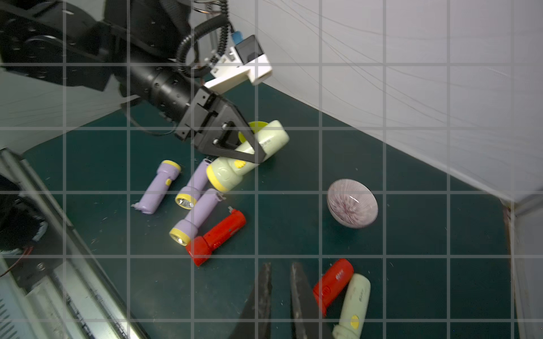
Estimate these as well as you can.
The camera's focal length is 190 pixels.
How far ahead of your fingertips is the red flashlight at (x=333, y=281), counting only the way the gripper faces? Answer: 16.0 cm along the approach axis.
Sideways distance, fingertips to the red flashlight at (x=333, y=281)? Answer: About 9.9 cm to the right.
